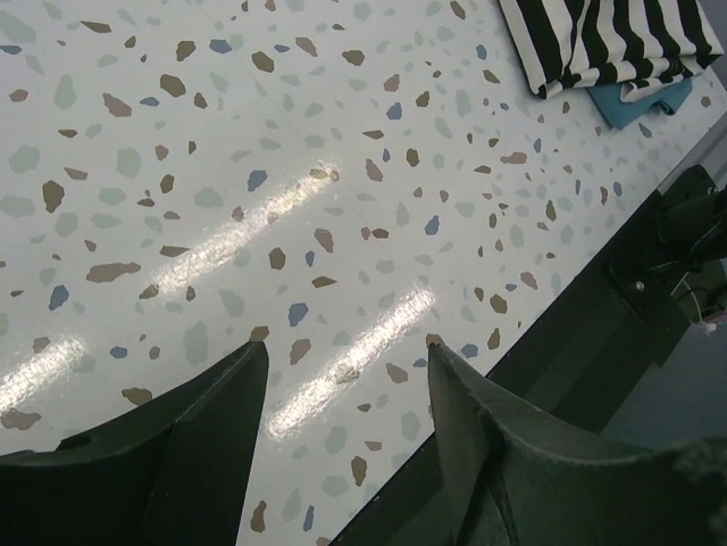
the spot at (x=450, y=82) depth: 0.40 m
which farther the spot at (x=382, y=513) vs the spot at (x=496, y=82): the spot at (x=496, y=82)
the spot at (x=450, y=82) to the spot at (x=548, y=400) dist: 0.30 m
